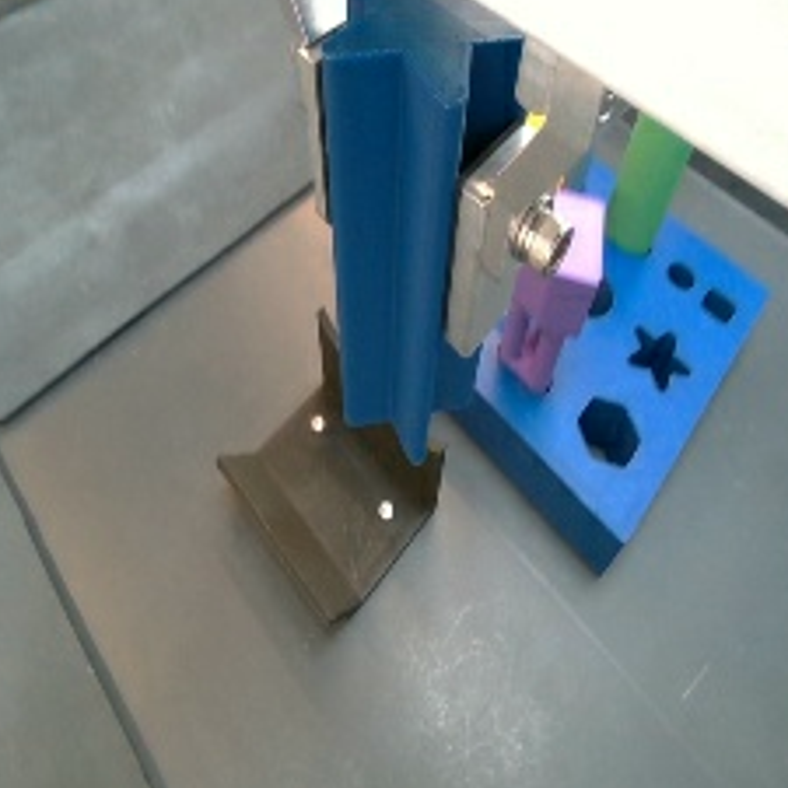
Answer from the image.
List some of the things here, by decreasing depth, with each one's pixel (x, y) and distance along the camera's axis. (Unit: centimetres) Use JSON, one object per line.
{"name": "green cylinder", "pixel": [653, 166], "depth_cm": 40.8}
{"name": "black metal bracket", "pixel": [337, 506], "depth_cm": 40.2}
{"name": "purple plastic peg", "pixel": [544, 313], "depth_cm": 33.7}

